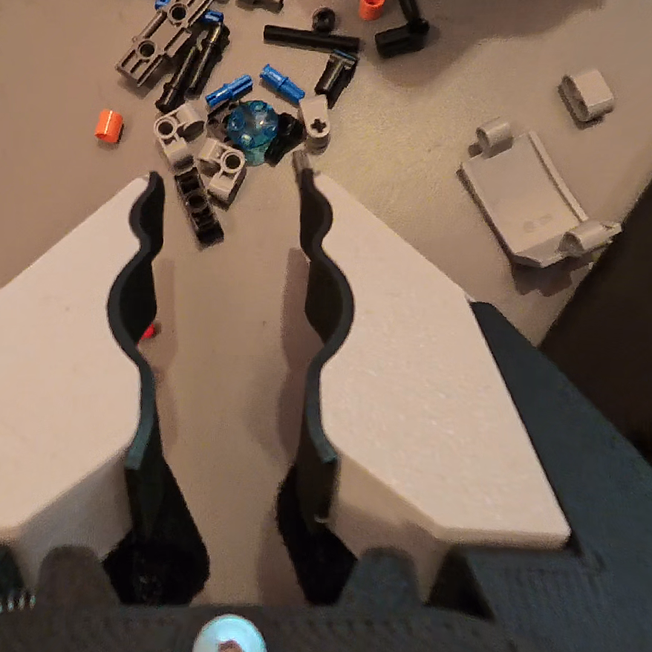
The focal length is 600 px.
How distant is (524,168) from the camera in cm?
18.3

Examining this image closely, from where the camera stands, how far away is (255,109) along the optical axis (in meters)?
0.175

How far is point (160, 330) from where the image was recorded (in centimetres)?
17.6

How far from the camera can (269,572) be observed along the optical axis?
0.565 ft

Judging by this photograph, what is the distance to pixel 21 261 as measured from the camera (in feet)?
0.575

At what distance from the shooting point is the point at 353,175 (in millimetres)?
184

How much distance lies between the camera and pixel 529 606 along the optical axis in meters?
0.064
